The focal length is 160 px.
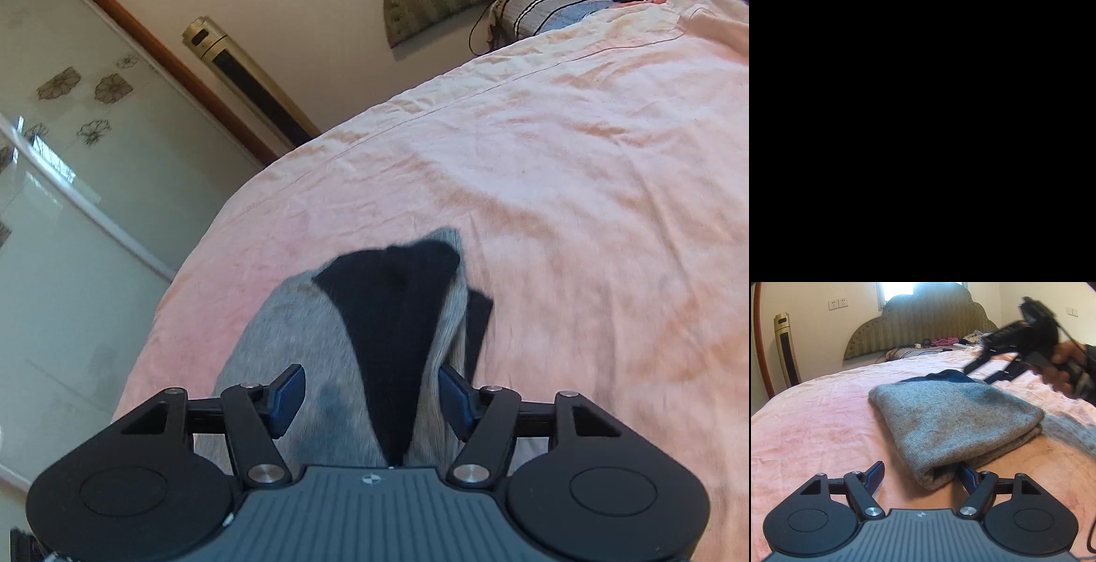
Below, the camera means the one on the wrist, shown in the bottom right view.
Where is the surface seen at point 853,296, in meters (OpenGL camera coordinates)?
(-0.578, 1.100, -0.951)

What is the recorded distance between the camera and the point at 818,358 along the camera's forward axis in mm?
1049

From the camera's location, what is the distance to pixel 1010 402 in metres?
0.201

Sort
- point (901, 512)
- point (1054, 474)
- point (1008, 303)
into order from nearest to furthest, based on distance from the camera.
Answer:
point (901, 512) → point (1054, 474) → point (1008, 303)

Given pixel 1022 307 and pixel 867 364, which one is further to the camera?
pixel 867 364

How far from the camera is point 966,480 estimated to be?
4.48 inches

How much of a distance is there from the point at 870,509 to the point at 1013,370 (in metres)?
0.301

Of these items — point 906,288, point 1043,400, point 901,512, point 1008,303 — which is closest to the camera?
point 901,512

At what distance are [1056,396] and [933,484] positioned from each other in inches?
15.24

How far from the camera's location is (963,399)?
21.6cm

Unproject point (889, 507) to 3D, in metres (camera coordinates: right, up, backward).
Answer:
(-0.029, -0.074, -0.128)

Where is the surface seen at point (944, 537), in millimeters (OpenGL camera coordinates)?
(8, -39, -45)

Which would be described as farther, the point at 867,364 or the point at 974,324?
the point at 974,324

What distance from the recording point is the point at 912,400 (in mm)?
213

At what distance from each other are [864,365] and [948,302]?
1.113m

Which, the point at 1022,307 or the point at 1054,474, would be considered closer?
the point at 1054,474

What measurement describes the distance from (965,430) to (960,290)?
1.979 m

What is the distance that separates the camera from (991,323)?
1.743m

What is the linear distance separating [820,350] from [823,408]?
43.31 inches

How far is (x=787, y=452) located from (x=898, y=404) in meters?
0.199

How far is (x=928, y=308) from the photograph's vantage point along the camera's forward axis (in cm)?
128.5

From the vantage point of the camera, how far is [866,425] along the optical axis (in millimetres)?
244

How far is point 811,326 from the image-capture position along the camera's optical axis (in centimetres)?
88.6
